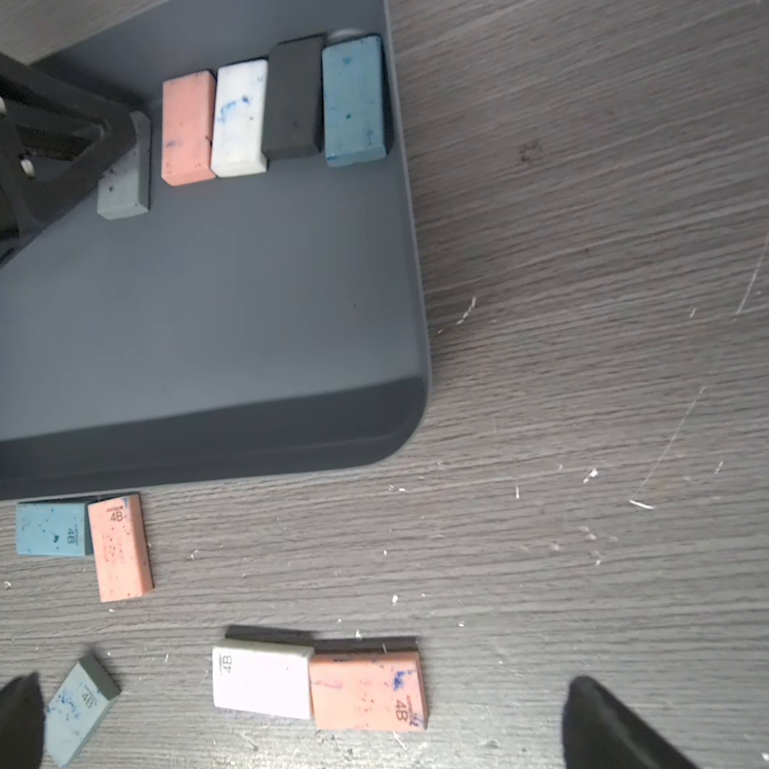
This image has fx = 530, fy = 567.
lateral offset of the black eraser @ (293, 82) from the gripper fingers? Give it in m. Number only. Positive means right. -0.012
wrist cam: the pink eraser @ (188, 91) above or below the jaws' center line, how far
Give it in m. Number only. Use signs: + is up. +0.095
In the direction the gripper is pointing, how far off is the black eraser @ (293, 82)? Give it in m. Number only. 0.199
The white eraser @ (240, 78): left or right of the hand? left
How big is the sideways gap from the hand to the blue eraser @ (351, 62), and which way? Give it in m. Number only. Use signs: + is right. +0.012
How far is it, along the gripper's heading, from the fingertips to the pink eraser @ (188, 91)? Give it in m. Number only. 0.217
is the pink eraser @ (188, 91) more right than the gripper fingers no
